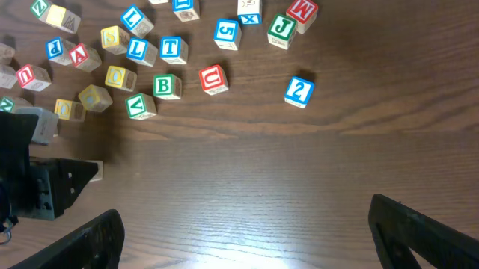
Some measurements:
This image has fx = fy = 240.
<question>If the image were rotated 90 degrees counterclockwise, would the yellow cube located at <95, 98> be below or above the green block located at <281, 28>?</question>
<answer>below</answer>
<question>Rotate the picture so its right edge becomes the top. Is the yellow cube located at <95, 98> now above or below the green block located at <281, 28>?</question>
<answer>below</answer>
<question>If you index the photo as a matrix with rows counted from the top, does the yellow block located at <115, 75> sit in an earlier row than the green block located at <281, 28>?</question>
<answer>no</answer>
